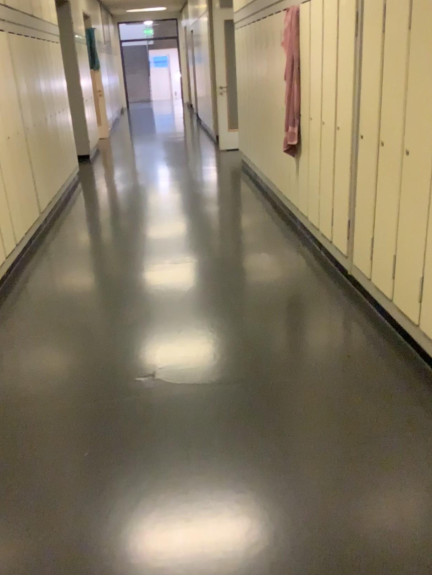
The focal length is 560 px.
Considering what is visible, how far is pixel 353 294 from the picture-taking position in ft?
11.5

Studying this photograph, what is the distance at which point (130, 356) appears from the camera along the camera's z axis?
296 centimetres

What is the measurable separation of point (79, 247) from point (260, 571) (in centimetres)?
352

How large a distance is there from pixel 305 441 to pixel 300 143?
2.86 m

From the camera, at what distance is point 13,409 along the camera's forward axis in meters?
2.57

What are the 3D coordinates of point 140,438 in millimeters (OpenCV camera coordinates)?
(-311, 624, 2310)

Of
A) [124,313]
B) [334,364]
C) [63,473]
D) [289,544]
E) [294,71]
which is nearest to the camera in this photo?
[289,544]

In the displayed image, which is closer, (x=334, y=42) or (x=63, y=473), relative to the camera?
(x=63, y=473)

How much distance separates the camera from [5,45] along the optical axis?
4411 mm

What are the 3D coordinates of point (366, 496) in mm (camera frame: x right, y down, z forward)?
(518, 719, 1945)

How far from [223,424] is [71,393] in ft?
2.56

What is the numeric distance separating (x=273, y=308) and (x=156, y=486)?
5.20 feet

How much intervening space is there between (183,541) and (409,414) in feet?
3.66

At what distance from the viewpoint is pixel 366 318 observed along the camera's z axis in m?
3.17

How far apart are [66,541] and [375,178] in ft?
7.50

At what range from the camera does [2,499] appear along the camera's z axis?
6.64 ft

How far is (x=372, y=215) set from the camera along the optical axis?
3.10 m

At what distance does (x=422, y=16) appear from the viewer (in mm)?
2318

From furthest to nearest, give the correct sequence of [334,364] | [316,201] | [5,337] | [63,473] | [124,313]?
[316,201], [124,313], [5,337], [334,364], [63,473]

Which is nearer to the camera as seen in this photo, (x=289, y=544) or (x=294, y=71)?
(x=289, y=544)

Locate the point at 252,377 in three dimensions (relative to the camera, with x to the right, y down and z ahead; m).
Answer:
(0.18, 0.43, 2.71)

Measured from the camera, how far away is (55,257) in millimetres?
4511

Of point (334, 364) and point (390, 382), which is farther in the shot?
point (334, 364)
